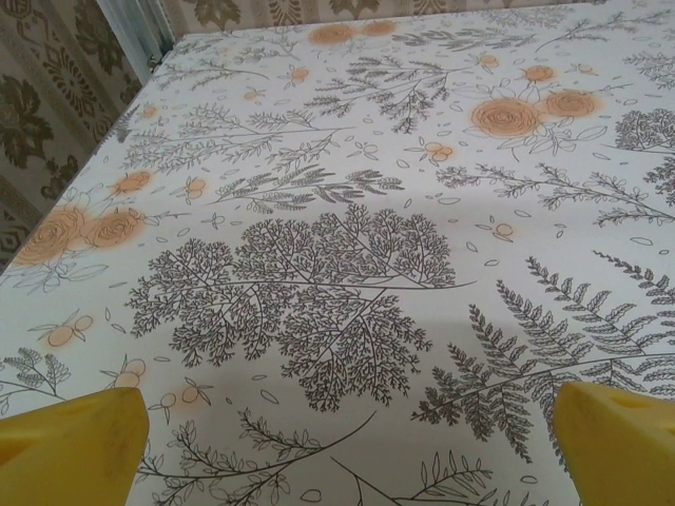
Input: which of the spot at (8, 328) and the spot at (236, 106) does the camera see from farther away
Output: The spot at (236, 106) is deeper.
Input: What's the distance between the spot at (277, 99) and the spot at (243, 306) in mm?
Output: It comes to 174 millimetres.
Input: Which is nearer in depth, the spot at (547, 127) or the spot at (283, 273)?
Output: The spot at (283, 273), I think.
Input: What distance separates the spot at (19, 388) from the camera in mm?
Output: Maybe 178 millimetres.
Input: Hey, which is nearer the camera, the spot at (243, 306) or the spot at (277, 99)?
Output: The spot at (243, 306).
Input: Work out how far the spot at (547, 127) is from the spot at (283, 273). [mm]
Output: It's about 177 millimetres.
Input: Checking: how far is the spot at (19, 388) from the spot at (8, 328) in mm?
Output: 38 millimetres
